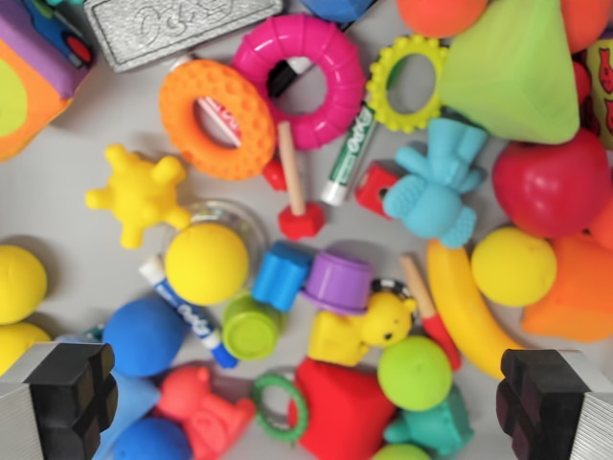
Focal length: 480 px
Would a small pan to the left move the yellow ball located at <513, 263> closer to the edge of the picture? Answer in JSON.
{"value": "yes"}
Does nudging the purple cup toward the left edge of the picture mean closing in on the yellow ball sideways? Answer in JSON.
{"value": "no"}
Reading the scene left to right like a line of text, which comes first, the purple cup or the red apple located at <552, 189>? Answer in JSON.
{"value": "the purple cup"}
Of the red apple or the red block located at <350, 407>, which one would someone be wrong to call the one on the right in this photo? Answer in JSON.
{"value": "the red block"}
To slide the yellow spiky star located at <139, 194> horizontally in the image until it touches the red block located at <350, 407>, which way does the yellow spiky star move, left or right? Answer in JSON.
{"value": "right"}
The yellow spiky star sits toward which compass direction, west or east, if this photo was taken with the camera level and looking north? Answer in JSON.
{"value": "west"}
